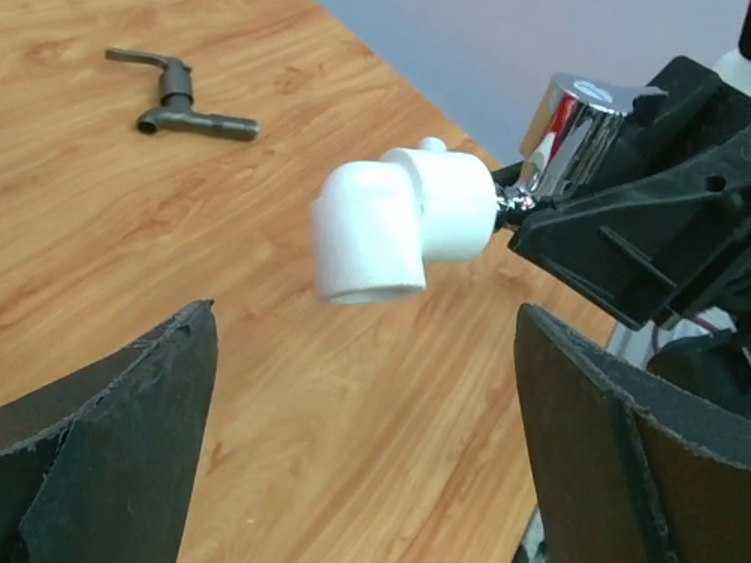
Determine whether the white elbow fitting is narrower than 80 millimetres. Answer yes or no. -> Yes.
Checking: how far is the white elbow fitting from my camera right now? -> 193 millimetres or so.
